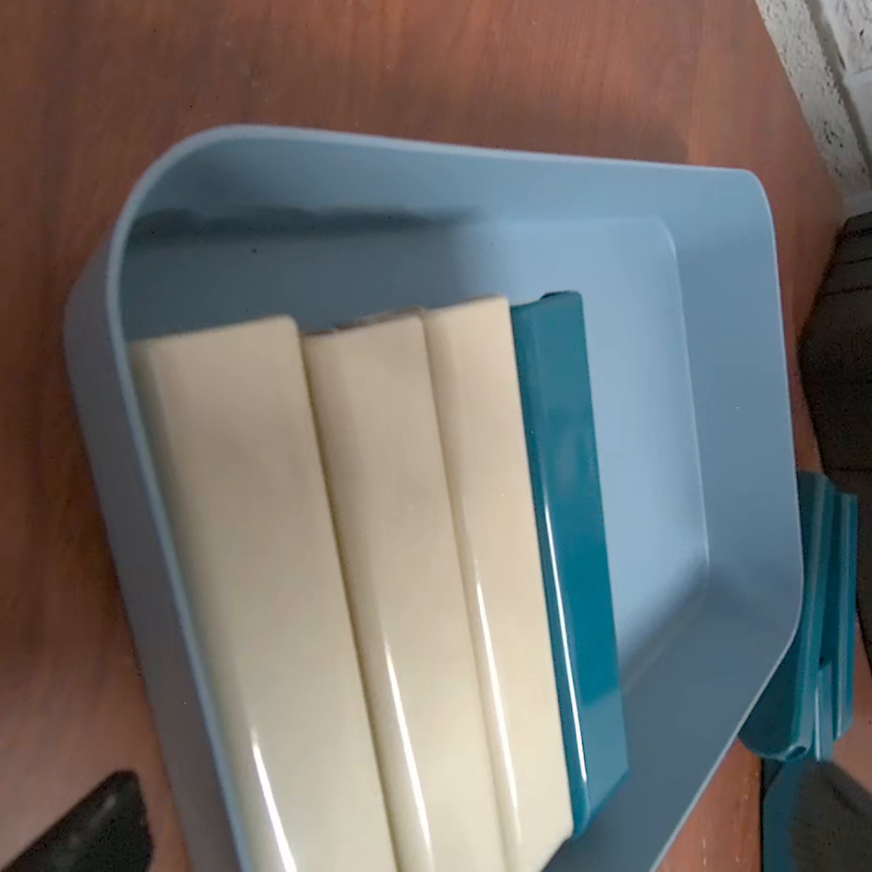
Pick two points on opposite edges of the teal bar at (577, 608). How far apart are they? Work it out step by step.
True size ~ 13.1 cm
Edges: (545, 296), (598, 810)
Size in pixels = sqrt((598 - 545)**2 + (810 - 296)**2) = 517 px
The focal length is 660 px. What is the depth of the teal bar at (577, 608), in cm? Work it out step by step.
Distance = focal length * true size / size in pixels = 660 * 13.1 / 517 = 16.7 cm
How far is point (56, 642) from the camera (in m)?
0.114
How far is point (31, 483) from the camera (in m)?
0.111
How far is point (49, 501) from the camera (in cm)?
11.3
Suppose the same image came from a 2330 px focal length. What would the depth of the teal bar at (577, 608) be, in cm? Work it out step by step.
Distance = focal length * true size / size in pixels = 2330 * 13.1 / 517 = 59.0 cm
